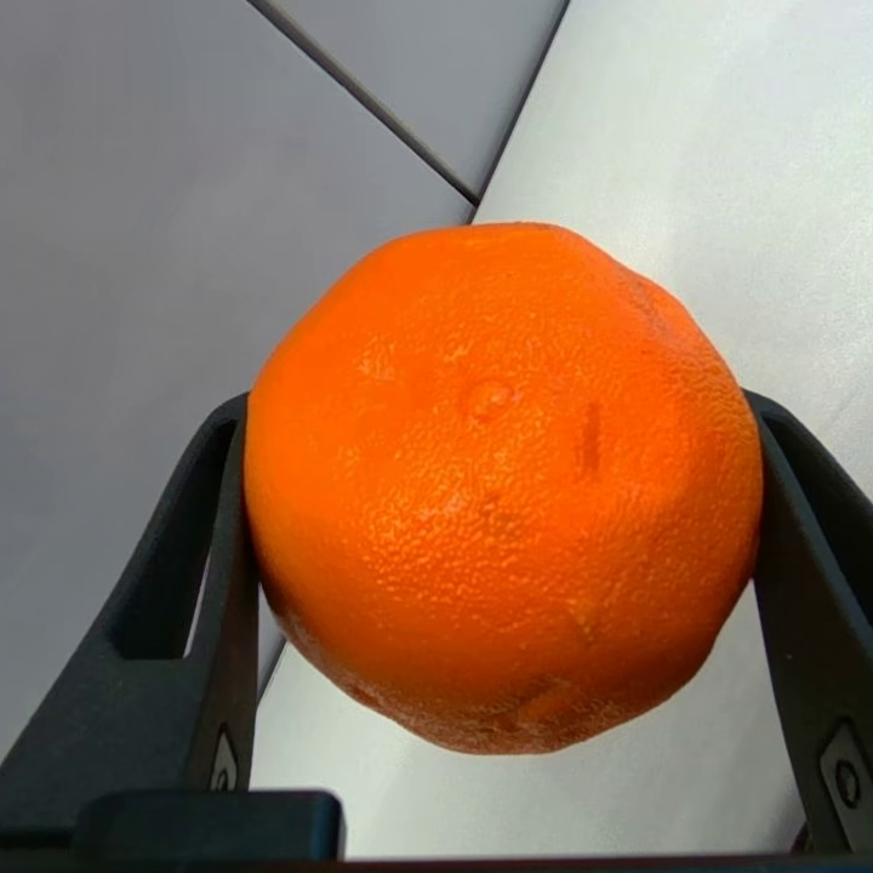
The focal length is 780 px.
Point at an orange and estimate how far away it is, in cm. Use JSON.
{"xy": [507, 458], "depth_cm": 7.8}
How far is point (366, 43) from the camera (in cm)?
19.7
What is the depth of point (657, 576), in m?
0.081
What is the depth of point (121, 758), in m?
0.065
